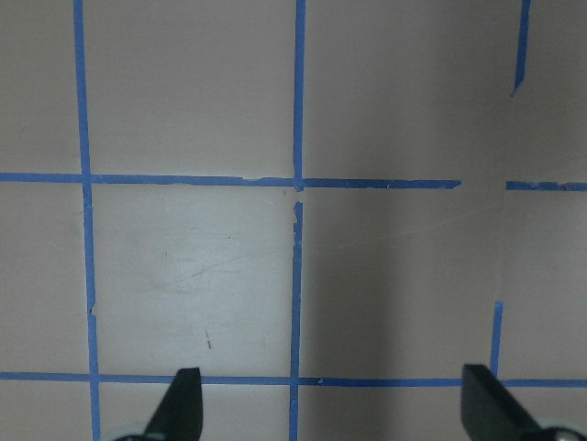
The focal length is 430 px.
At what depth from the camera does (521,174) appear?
0.481 m

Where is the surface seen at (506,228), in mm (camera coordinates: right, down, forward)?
(242, 7, 489)

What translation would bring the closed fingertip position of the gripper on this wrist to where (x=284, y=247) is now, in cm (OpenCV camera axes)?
(-2.5, -2.8, 32.9)

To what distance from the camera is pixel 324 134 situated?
473 millimetres

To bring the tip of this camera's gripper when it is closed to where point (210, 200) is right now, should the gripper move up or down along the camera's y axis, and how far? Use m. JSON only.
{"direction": "up", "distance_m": 0.082}

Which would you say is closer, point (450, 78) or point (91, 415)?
point (450, 78)

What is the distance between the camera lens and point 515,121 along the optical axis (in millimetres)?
473

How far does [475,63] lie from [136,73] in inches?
14.54

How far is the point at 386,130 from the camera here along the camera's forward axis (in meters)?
0.473

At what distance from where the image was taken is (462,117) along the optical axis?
47.1 centimetres

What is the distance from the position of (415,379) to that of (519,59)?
384 millimetres

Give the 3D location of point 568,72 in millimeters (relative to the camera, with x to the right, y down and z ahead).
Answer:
(300, -165, 466)

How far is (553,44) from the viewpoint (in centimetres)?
46.2

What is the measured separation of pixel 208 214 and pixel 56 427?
1.065 ft

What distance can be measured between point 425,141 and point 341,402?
323 millimetres

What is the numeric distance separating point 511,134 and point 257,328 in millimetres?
364

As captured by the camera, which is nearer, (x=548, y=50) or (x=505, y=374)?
(x=548, y=50)

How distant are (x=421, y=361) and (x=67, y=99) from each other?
50.2cm

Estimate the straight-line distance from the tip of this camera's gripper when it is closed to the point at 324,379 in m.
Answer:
0.376

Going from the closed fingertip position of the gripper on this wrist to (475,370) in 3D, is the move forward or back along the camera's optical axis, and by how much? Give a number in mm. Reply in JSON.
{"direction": "back", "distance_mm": 23}

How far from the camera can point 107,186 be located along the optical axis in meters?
0.478

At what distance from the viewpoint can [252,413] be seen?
516 millimetres

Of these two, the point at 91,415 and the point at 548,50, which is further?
the point at 91,415

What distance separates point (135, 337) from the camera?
50.2cm

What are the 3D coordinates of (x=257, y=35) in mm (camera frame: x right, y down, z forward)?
(-42, -201, 457)
